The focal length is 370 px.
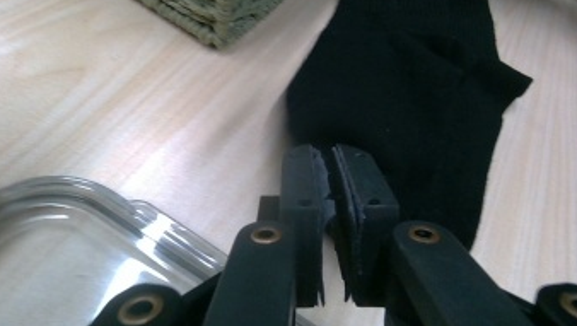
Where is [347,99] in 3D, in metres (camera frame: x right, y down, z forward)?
(0.027, -0.030, 0.172)

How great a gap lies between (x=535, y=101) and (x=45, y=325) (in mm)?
279

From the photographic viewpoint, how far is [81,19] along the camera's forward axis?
16.2 centimetres

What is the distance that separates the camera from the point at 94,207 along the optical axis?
124mm

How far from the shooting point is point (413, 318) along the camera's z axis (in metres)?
0.067

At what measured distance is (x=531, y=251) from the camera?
0.573 ft

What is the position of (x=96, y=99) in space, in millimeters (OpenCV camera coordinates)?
(-76, -25, 146)

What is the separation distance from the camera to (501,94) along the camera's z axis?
0.222 metres

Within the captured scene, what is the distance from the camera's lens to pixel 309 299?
0.080m

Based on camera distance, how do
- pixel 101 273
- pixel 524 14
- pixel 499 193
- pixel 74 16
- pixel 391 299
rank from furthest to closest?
pixel 524 14, pixel 499 193, pixel 74 16, pixel 101 273, pixel 391 299

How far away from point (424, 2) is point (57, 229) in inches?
9.53

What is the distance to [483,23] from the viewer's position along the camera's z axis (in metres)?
0.256

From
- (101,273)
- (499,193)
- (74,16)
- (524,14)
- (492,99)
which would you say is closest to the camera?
(101,273)

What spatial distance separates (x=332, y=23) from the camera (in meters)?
0.208

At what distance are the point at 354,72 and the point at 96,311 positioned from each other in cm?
14.9

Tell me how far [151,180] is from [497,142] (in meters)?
0.183

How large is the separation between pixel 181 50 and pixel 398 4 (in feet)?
0.474

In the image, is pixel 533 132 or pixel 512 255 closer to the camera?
pixel 512 255

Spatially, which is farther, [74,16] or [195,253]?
[74,16]

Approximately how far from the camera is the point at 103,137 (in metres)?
0.139

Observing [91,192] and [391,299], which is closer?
[391,299]

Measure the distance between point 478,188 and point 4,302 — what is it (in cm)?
18.8

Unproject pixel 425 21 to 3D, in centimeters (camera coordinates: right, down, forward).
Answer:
(8.8, -9.0, 23.2)
